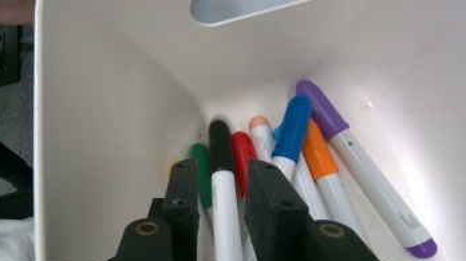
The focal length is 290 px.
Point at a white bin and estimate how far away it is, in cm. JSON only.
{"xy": [143, 71], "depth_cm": 15.3}
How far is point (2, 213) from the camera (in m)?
0.440
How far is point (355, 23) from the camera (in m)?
0.167
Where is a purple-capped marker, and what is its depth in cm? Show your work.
Position in the image: (407, 229)
Edges: (300, 83), (428, 257)
Apparent span = √((428 - 300)² + (257 - 83)²) = 216 px
Real span ≈ 13.3 cm
Depth = focal length · real span / apparent span = 290 · 13.3 / 216 = 17.9 cm
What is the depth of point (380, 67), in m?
0.191
